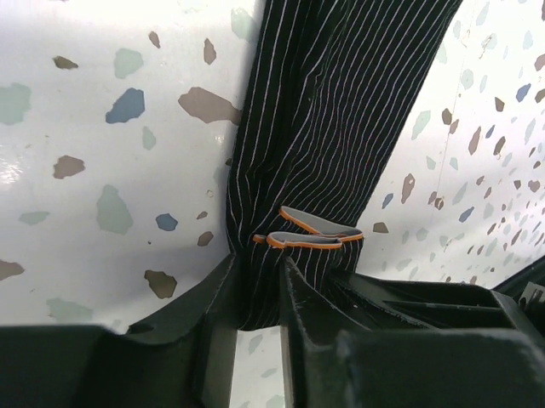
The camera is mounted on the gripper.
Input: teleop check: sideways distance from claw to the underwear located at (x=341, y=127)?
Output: right by 4.0 centimetres
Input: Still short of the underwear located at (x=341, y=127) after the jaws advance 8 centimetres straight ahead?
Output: no
